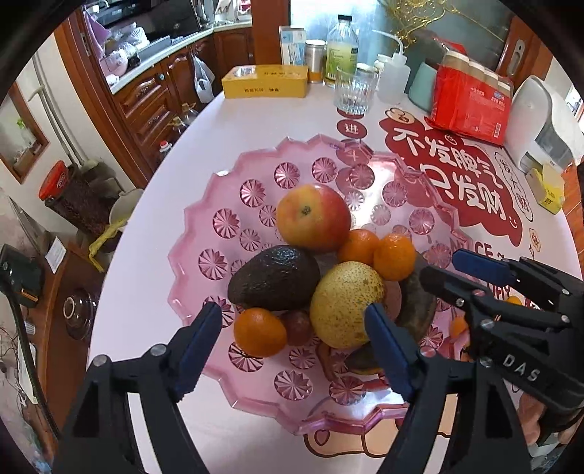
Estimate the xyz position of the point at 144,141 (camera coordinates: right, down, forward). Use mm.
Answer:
(-823, -596, 964)

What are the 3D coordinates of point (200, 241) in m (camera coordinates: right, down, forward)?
(-0.080, -0.005, 0.188)

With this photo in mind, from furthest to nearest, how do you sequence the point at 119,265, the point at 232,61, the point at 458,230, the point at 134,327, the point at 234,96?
the point at 232,61
the point at 234,96
the point at 119,265
the point at 134,327
the point at 458,230

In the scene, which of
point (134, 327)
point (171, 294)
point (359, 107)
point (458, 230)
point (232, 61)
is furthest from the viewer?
point (232, 61)

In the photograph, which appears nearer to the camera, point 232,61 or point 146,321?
point 146,321

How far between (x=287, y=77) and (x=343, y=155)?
283 millimetres

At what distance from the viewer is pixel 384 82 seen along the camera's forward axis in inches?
14.81

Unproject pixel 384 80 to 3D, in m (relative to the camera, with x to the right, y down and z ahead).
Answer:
(0.212, -0.379, 0.371)

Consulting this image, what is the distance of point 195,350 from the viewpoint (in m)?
0.079

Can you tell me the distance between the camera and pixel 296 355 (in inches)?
6.86

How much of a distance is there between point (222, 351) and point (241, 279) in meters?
0.058

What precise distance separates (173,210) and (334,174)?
21.1 cm

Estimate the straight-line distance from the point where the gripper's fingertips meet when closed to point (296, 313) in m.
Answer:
0.047

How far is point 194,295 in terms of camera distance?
0.541ft

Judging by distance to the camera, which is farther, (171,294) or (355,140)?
(355,140)

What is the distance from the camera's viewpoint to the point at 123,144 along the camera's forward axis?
755mm

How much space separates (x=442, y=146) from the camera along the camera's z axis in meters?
0.346

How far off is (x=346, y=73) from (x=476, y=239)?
0.354m

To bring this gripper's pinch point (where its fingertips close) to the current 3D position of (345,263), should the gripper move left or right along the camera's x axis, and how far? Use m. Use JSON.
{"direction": "right", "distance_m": 0.044}

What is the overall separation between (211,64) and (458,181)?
1932 mm

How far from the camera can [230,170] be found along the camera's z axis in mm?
211

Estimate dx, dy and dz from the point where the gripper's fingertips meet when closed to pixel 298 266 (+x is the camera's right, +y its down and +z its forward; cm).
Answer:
(0.6, -2.0, 4.9)

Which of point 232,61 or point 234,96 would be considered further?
point 232,61

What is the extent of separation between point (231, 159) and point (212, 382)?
294 millimetres

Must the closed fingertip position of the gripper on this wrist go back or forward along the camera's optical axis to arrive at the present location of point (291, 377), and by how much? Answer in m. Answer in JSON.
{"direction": "forward", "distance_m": 0.022}

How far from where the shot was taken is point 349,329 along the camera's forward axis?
149mm

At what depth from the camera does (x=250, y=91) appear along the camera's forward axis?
0.390 meters
